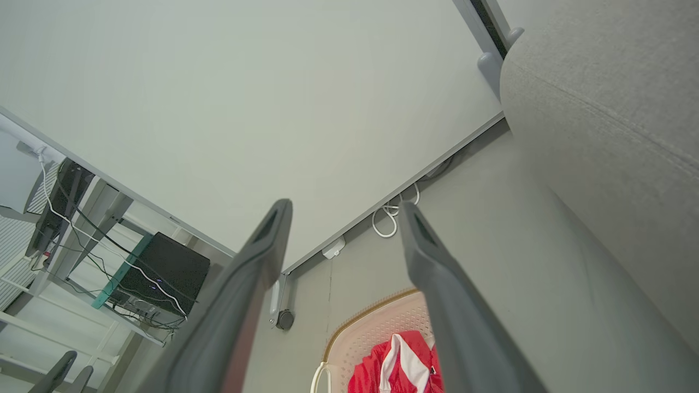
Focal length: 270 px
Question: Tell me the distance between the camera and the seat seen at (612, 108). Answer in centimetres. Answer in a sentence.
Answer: The depth of the seat seen at (612, 108) is 21.3 cm.

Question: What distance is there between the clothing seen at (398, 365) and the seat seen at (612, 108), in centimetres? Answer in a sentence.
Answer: In the real scene, the clothing seen at (398, 365) and the seat seen at (612, 108) are separated by 48.1 cm, point to point.

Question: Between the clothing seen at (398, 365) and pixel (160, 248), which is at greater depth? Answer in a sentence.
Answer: Between the clothing seen at (398, 365) and pixel (160, 248), the object deeper in the scene is pixel (160, 248).

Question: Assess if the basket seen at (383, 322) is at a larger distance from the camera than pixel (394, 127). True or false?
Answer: False.

